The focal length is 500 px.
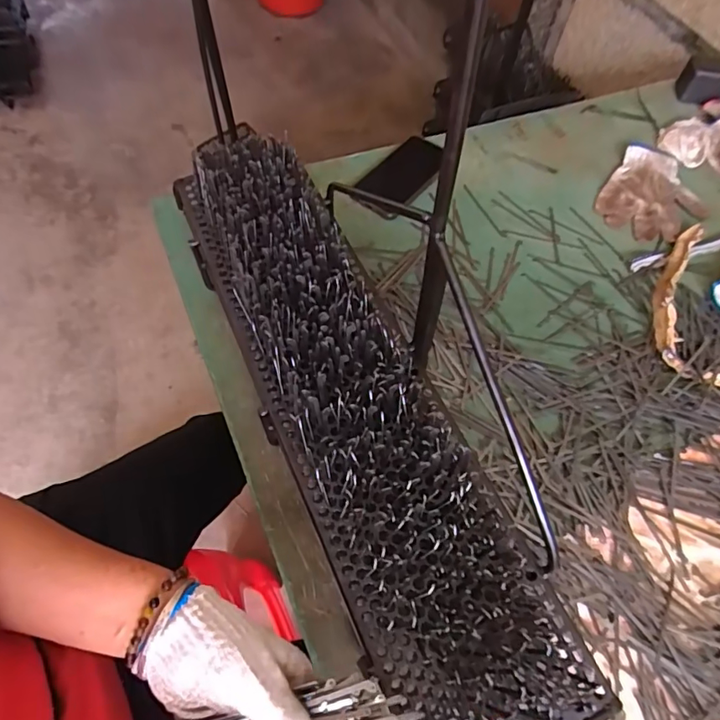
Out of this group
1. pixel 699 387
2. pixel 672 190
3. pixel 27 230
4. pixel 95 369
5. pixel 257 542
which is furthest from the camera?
pixel 27 230

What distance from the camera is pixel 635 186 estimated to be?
2.498 ft

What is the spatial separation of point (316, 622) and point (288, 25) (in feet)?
7.40

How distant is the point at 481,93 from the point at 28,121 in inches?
63.79

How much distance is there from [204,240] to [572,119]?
2.144 feet

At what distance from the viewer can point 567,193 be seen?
0.75m

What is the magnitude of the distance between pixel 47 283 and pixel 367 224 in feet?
3.64

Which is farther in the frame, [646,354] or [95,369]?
[95,369]

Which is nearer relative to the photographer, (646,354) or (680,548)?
(680,548)

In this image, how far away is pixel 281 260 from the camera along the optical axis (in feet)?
1.49

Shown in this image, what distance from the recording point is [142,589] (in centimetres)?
29.1

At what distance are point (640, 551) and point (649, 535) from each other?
0.02 meters

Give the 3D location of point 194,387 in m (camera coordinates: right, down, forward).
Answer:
(-0.413, 0.078, 1.211)

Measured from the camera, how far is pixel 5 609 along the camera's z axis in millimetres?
281

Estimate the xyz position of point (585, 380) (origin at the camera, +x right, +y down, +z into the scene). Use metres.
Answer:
(0.256, 0.029, 0.571)

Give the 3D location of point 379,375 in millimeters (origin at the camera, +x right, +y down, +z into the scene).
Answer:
(14, 16, 397)

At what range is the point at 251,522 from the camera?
3.419ft

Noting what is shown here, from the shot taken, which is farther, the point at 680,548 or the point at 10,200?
the point at 10,200

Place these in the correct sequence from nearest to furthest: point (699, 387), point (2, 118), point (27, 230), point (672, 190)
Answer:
point (699, 387) < point (672, 190) < point (27, 230) < point (2, 118)

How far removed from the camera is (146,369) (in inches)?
48.83

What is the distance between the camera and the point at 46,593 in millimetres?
285

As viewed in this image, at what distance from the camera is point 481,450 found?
1.671ft

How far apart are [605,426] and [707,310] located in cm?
24.4
